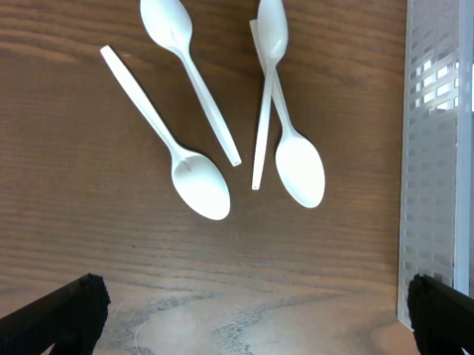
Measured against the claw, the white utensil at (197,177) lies left.
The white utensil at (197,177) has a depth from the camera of 256 mm.
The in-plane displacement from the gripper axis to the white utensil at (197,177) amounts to 44 mm left and 40 mm down.
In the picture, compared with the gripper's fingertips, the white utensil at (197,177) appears higher.
